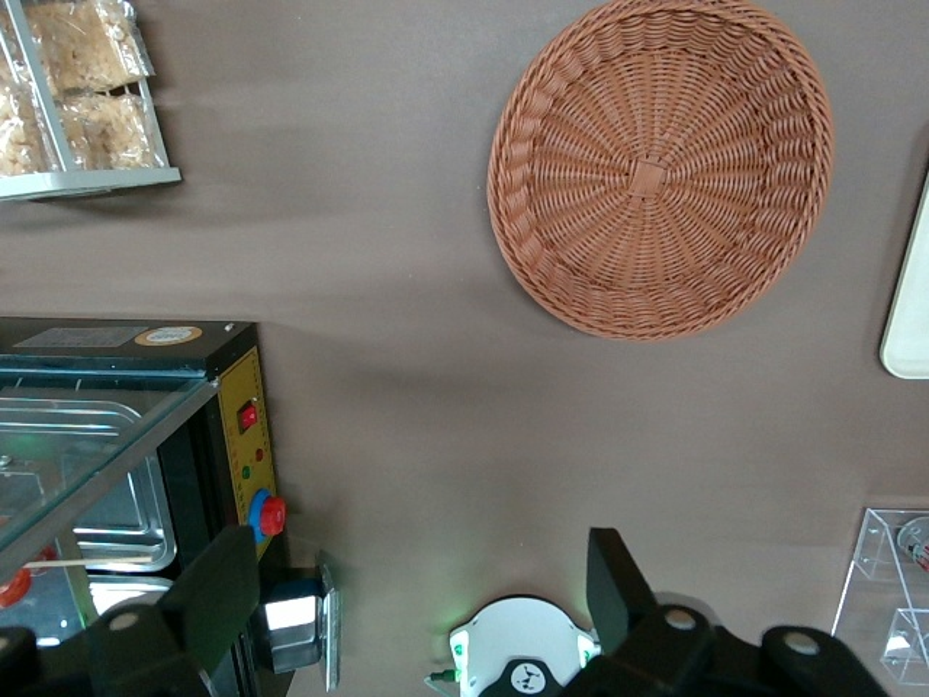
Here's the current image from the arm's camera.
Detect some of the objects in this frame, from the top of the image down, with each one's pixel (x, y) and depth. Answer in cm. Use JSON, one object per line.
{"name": "bag of popcorn", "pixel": [83, 45], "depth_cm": 48.3}
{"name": "bag of popcorn", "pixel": [106, 131], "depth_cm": 50.0}
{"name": "round wicker basket", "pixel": [658, 166], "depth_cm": 52.8}
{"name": "light blue rack", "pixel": [71, 179], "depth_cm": 41.4}
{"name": "metal tray", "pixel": [100, 553], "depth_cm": 59.8}
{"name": "metal tray", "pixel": [106, 591], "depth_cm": 60.8}
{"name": "clear acrylic box", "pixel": [883, 614], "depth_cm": 70.5}

